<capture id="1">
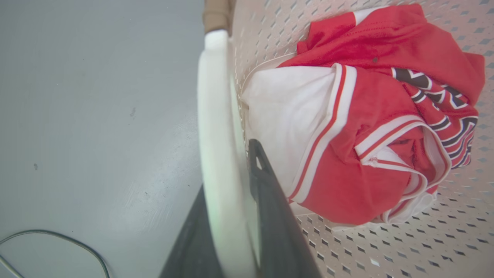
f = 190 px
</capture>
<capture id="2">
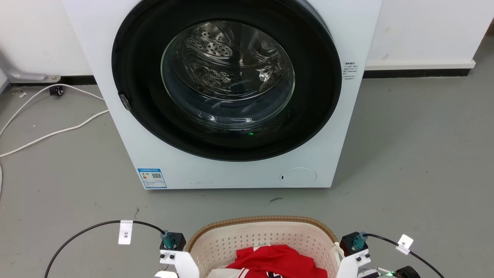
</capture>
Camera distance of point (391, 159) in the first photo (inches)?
8.3 inches
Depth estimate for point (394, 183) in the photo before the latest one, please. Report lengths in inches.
8.2 inches
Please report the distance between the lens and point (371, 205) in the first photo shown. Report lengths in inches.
7.6 inches
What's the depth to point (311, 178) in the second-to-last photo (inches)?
7.7 inches
